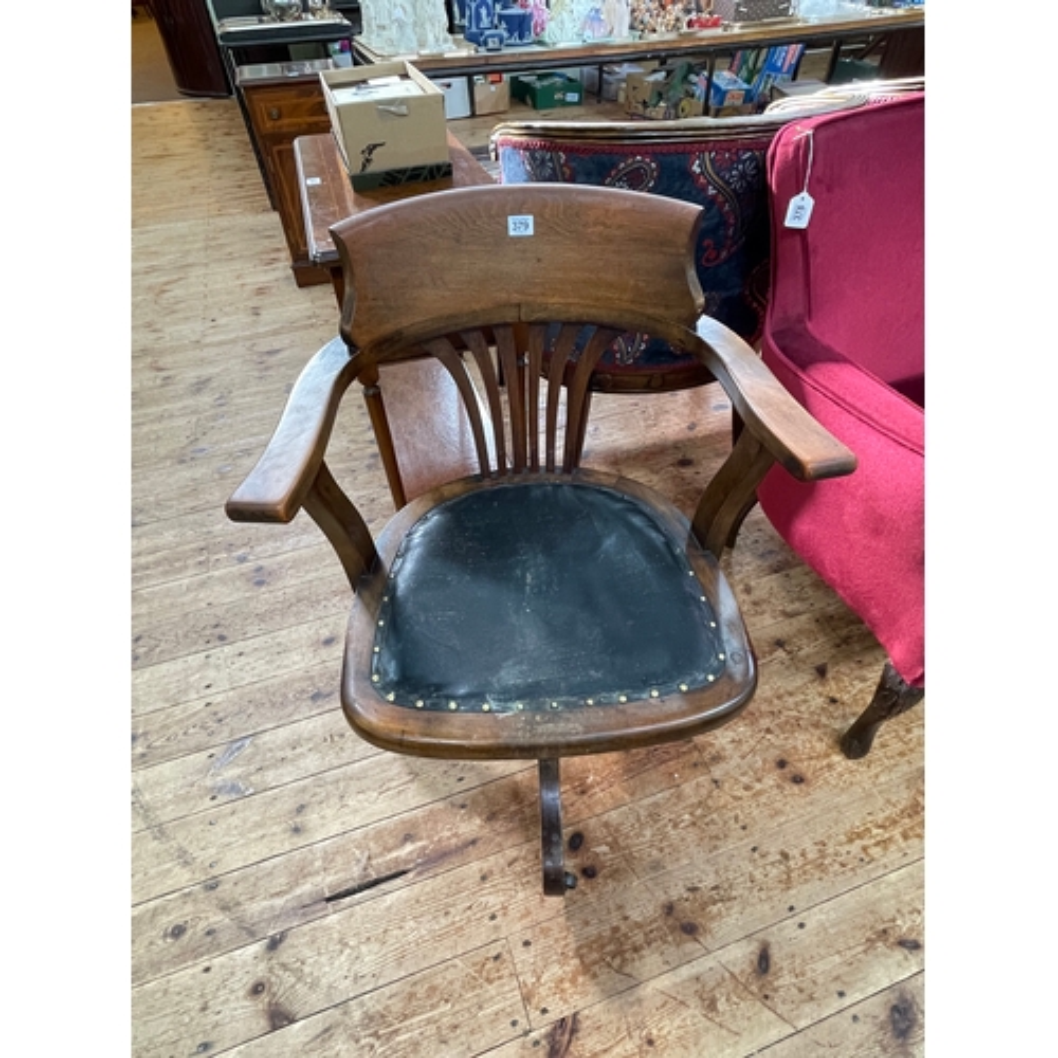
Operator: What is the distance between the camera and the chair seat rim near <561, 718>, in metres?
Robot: The camera is 0.931 m from the chair seat rim near <561, 718>.
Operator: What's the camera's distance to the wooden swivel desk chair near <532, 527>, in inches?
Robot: The depth is 44.5 in.
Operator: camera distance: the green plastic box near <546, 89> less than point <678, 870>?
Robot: No.
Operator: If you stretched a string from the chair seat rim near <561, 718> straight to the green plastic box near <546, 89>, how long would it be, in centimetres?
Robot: 401.1 cm
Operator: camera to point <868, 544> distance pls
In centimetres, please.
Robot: Looks like 114.9 cm.
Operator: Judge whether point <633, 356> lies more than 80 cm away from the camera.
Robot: Yes.
